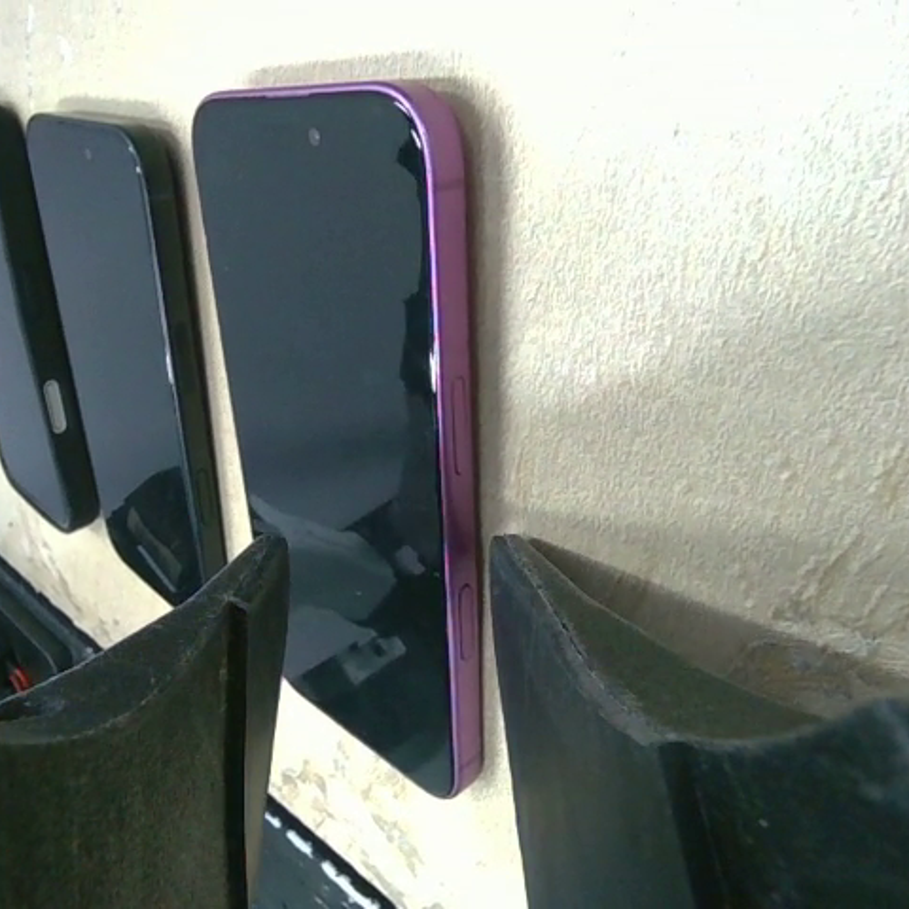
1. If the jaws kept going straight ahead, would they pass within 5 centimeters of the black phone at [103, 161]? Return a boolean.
False
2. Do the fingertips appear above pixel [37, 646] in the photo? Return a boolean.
True
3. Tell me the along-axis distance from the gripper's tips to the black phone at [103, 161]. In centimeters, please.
10.1
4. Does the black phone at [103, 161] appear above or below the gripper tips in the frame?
Above
